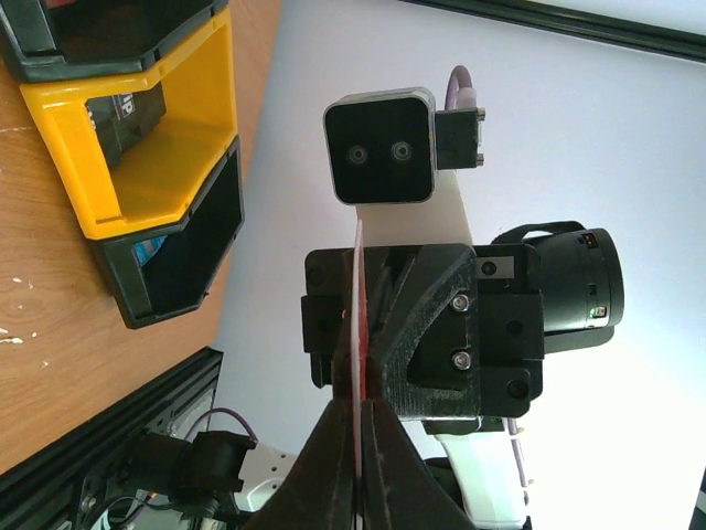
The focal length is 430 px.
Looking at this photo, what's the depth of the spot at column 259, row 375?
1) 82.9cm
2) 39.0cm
1
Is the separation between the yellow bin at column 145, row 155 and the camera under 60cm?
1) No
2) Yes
2
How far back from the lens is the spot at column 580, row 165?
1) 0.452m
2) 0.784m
2
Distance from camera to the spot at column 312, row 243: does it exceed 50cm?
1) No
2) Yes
2
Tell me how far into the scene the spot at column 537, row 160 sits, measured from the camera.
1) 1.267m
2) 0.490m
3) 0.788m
3
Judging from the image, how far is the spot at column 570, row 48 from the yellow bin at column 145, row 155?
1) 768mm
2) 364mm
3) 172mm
1
